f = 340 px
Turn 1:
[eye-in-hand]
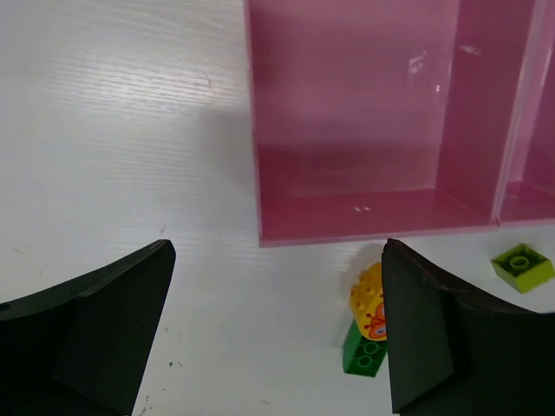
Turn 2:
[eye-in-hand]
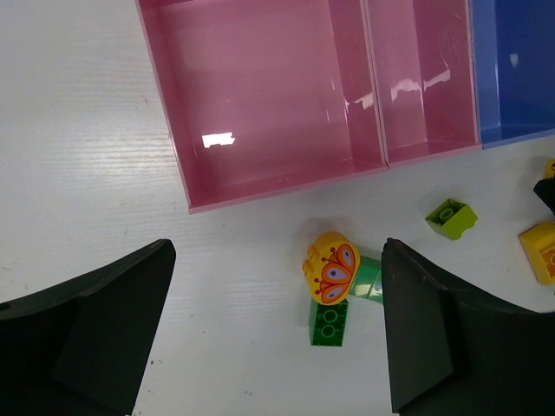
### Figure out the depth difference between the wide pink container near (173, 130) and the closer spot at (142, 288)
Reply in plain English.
The difference in camera distance, the wide pink container near (173, 130) minus the spot at (142, 288), is 13.1 centimeters.

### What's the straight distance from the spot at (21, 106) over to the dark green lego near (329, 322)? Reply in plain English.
A string stretched from the spot at (21, 106) to the dark green lego near (329, 322) would measure 33.8 centimeters.

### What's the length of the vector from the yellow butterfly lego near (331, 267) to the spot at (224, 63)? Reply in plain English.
The distance of the yellow butterfly lego near (331, 267) from the spot at (224, 63) is about 20.2 centimeters.

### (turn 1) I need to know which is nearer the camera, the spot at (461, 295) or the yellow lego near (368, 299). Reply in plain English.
Between the spot at (461, 295) and the yellow lego near (368, 299), the one closer to the camera is the spot at (461, 295).

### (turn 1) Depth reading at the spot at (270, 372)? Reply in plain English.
The camera depth at the spot at (270, 372) is 33.5 centimeters.

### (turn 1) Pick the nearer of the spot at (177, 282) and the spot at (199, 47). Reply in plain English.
Comparing the spot at (177, 282) with the spot at (199, 47), the nearer to the camera is the spot at (199, 47).

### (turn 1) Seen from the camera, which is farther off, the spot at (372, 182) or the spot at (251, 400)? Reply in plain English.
Between the spot at (372, 182) and the spot at (251, 400), the greater distance from the camera belongs to the spot at (251, 400).

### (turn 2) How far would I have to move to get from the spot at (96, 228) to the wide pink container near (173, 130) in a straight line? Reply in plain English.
In the real scene, the spot at (96, 228) and the wide pink container near (173, 130) are separated by 13.6 centimeters, point to point.

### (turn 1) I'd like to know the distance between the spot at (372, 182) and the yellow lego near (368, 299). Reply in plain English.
Measured in 3D, the distance from the spot at (372, 182) to the yellow lego near (368, 299) is 9.6 centimeters.

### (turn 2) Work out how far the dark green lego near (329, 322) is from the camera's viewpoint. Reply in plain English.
The dark green lego near (329, 322) is at a depth of 33.2 centimeters.

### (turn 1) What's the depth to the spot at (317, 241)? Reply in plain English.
The camera's distance to the spot at (317, 241) comes out to 20.3 centimeters.

